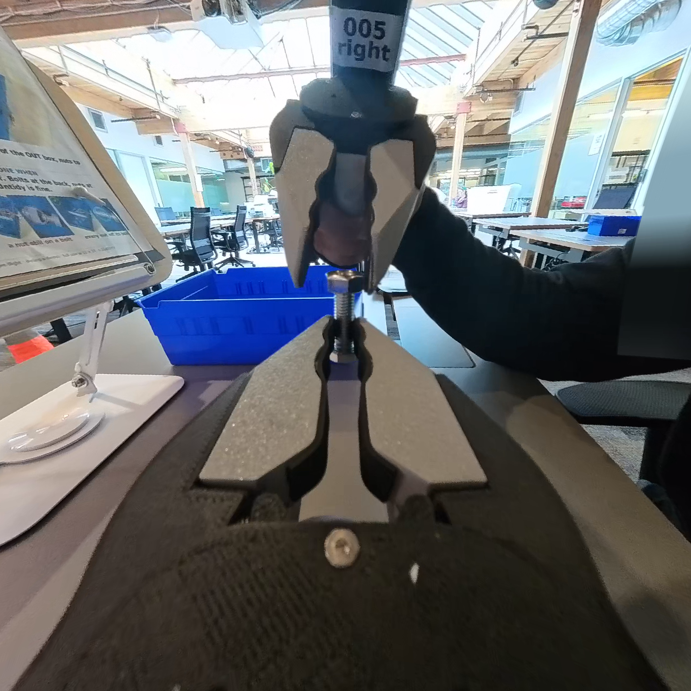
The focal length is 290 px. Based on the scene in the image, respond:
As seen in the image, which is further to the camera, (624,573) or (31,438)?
(31,438)

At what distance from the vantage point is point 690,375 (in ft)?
5.17

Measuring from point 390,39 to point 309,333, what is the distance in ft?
0.60

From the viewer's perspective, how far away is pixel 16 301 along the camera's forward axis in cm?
19.9

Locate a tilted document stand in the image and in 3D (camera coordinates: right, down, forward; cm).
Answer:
(56, 224), at (-25.6, -10.7, 25.7)

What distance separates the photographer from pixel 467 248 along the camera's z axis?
29.4cm

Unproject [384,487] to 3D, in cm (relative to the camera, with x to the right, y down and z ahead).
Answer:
(1.0, 3.6, 7.3)

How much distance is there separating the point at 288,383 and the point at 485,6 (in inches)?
246.08

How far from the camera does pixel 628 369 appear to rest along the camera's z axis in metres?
0.32

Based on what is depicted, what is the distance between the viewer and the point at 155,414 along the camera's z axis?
328 mm

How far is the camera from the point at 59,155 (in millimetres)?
281

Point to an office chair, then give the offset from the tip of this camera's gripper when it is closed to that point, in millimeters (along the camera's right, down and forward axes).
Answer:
[617,400], offset (384, 92, 257)

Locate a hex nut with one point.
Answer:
[343, 281]

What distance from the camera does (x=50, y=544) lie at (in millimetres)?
201

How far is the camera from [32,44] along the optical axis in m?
3.44

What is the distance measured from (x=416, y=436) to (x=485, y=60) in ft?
21.89

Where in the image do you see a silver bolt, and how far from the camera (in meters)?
(343,317), 0.134 meters

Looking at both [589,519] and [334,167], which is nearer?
[334,167]

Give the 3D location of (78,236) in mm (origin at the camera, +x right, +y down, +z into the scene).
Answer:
(-249, -102, 271)

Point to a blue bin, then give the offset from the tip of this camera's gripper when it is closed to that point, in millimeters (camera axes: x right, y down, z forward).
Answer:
(239,321), offset (-139, -16, 228)

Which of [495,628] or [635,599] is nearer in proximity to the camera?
[495,628]

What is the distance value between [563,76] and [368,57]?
4912 mm
